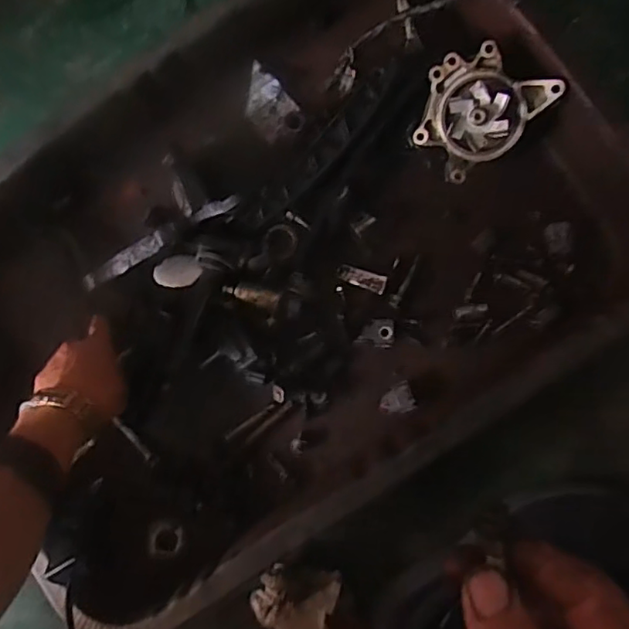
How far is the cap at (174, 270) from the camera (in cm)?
59.5
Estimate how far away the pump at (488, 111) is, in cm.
52.7
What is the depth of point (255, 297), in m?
0.579
